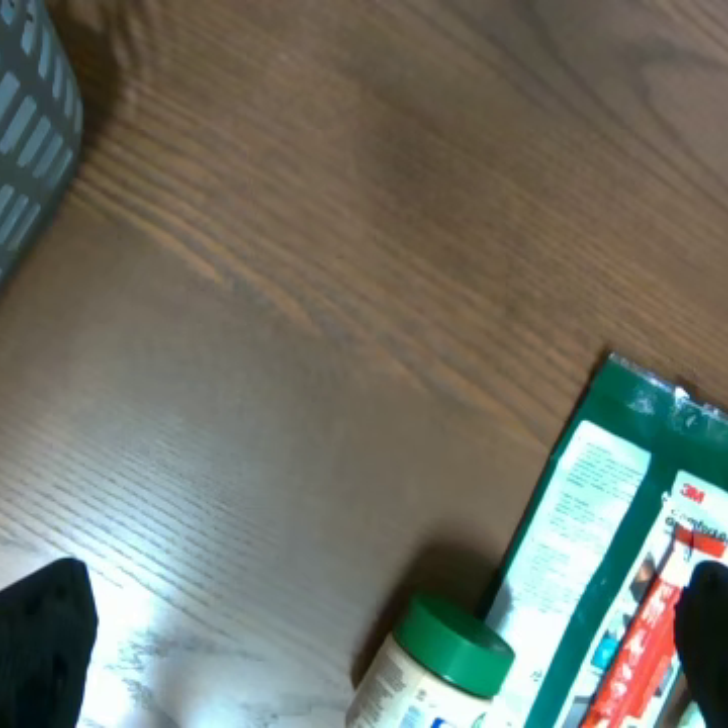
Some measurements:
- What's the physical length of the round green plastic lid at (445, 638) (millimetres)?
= 60
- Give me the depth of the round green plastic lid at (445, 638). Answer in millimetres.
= 341
